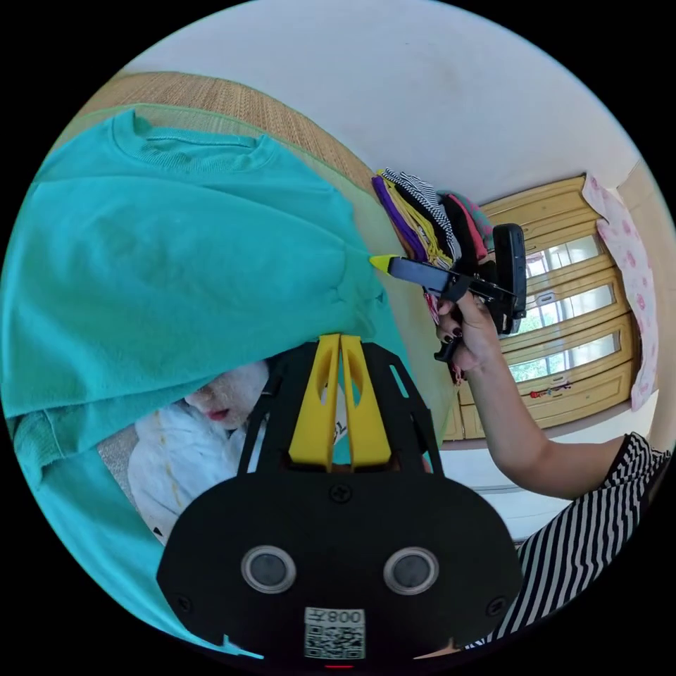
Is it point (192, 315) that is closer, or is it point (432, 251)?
point (192, 315)

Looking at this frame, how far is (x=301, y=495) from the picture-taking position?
4.6cm

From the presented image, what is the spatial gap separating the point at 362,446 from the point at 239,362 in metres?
0.188

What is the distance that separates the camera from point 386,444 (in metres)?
0.066

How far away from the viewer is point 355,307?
1.298 ft

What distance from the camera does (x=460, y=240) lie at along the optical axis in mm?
1282

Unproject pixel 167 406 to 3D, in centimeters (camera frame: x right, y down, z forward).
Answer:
(-16.9, 6.1, 14.3)

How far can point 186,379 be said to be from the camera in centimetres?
15.6

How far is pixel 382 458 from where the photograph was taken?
62 millimetres

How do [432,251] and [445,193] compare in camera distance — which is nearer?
[432,251]

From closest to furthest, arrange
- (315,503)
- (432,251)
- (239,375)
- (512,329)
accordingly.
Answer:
1. (315,503)
2. (239,375)
3. (432,251)
4. (512,329)

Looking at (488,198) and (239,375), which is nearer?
(239,375)

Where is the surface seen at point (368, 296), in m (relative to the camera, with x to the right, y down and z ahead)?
(0.065, -0.112, 0.457)

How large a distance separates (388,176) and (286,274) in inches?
34.74

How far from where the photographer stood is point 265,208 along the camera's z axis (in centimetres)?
26.4

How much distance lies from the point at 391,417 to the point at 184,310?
0.675 ft

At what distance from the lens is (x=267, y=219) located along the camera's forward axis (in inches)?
10.34

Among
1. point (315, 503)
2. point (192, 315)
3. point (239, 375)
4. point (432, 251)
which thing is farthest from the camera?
point (432, 251)

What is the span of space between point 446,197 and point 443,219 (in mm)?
912

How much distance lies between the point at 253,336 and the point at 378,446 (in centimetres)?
20.1

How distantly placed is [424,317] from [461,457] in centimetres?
236.4

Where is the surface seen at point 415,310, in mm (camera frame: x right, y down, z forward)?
(292, -131, 737)

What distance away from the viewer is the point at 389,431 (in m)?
0.070
